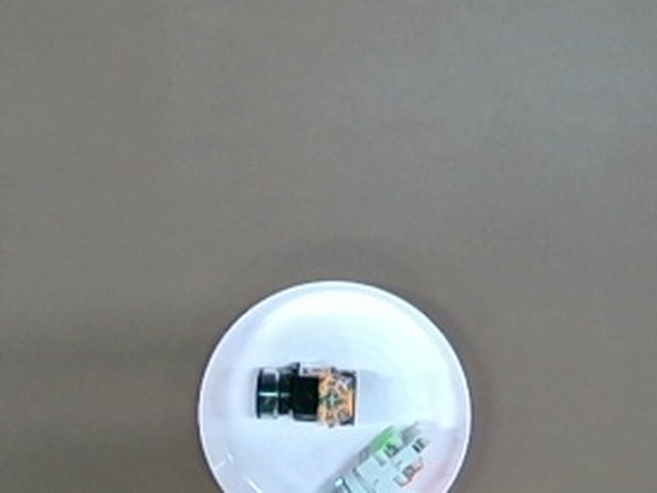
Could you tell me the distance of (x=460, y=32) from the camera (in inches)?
24.22

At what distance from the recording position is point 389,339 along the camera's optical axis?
0.63m

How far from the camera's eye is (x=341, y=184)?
0.63 m

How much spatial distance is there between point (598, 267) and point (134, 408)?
0.34 m

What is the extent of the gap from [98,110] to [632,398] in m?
0.41

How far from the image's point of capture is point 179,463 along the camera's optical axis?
647 mm

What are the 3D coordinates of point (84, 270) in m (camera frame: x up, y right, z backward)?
(-0.017, -0.167, -0.641)

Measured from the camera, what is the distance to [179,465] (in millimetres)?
647

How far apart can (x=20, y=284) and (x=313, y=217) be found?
0.683ft

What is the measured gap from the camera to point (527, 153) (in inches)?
24.34

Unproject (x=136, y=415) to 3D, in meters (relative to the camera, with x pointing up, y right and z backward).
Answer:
(-0.118, -0.133, -0.647)

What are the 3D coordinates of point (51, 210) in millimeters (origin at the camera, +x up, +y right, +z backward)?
(24, -189, -640)

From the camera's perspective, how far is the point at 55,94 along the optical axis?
63.4 centimetres

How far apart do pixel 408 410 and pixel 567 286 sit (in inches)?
5.44

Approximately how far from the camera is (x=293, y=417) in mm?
619

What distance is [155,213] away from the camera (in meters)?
0.64

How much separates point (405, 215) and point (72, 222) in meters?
0.23

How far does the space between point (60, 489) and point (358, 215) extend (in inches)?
11.24
